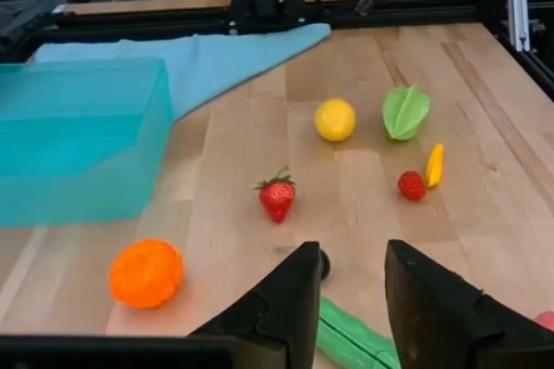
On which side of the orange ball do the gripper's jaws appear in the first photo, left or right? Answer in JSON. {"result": "right"}
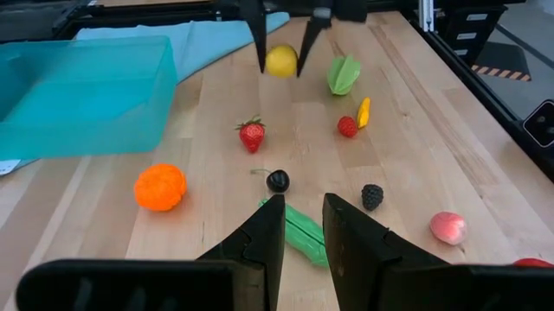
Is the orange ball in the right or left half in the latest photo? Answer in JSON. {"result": "left"}
